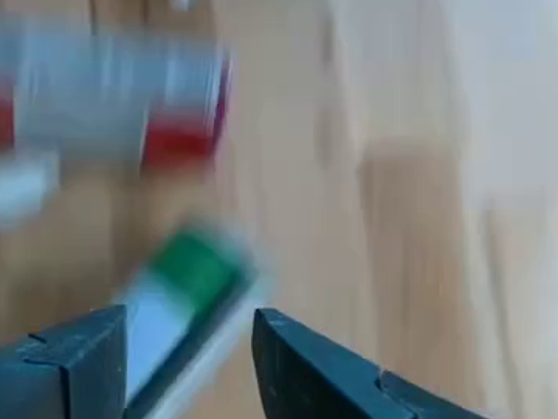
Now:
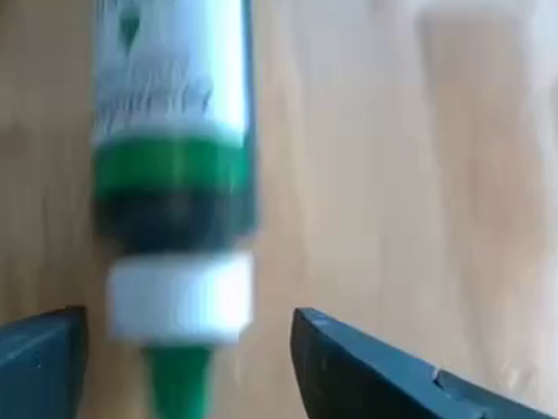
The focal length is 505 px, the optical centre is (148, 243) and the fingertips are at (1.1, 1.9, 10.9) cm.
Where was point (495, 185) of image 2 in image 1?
[425, 299]
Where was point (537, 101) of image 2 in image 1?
[465, 229]
